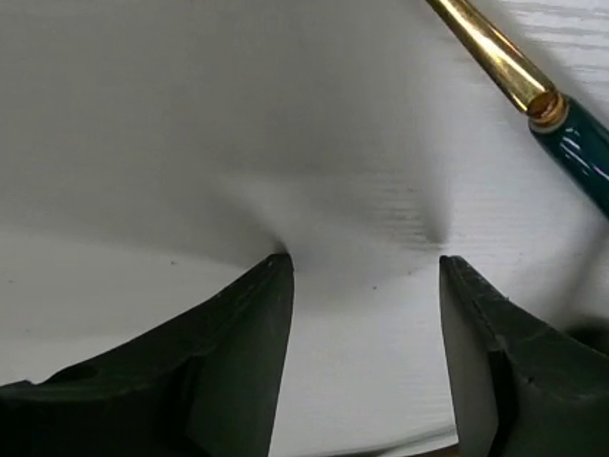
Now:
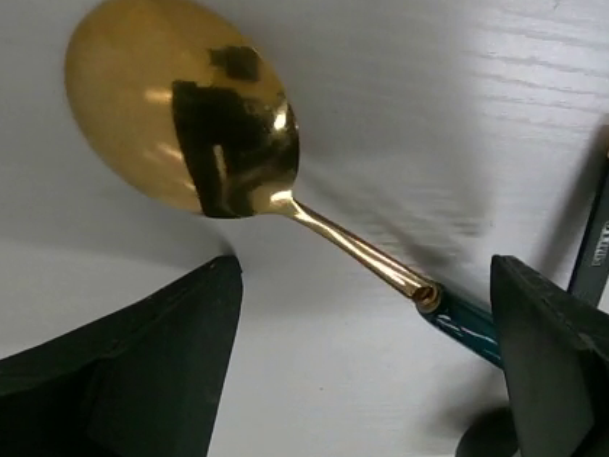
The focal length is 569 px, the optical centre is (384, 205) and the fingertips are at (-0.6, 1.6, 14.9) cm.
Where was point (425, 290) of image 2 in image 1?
[547, 98]
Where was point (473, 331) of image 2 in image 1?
[605, 173]
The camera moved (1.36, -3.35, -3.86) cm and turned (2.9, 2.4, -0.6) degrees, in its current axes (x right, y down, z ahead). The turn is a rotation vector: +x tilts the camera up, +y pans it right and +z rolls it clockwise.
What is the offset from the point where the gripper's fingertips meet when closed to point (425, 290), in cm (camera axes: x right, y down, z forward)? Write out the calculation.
Same point in image 1: (547, 98)
Lens distortion: small
Without the rotation = (547, 98) rotated by (-2.9, -2.4, 0.6) degrees = (521, 130)
Parallax in y = 130 − 290 = -160 px
Pixels from centre = 130 − 205 = -75 px
Depth = (focal length × move down − pixels from centre × move ahead) / parallax = (569 × (-3.35) − (-75) × (-3.86)) / (-160) = (-1906.15 − 289.5) / (-160) = -2195.65 / (-160) = 13.7 cm
Right of the camera = (x − centre x) × depth / focal length = (425 − 384) × 13.7 / 569 = 1.0 cm
Down from the camera = (y − centre y) × depth / focal length = (290 − 205) × 13.7 / 569 = 2.0 cm
Offset = (right, down, depth) − fingertips = (1.0, 2.0, 13.7) − (-0.6, 1.6, 14.9) = (1.6, 0.4, -1.2) cm
Would the fingertips close on that exact spot? yes
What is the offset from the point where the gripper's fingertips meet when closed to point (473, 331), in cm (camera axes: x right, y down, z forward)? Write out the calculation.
Same point in image 1: (605, 173)
Lens distortion: small
Without the rotation = (605, 173) rotated by (-2.9, -2.4, 0.6) degrees = (578, 204)
Parallax in y = 204 − 331 = -127 px
Pixels from centre = 204 − 205 = -1 px
Depth = (focal length × move down − pixels from centre × move ahead) / parallax = (569 × (-3.35) − (-1) × (-3.86)) / (-127) = (-1906.15 − 3.86) / (-127) = -1910.01 / (-127) = 15.0 cm
Right of the camera = (x − centre x) × depth / focal length = (473 − 384) × 15.0 / 569 = 2.3 cm
Down from the camera = (y − centre y) × depth / focal length = (331 − 205) × 15.0 / 569 = 3.3 cm
Offset = (right, down, depth) − fingertips = (2.3, 3.3, 15.0) − (-0.6, 1.6, 14.9) = (2.9, 1.7, 0.1) cm
Would the fingertips close on that exact spot? maybe
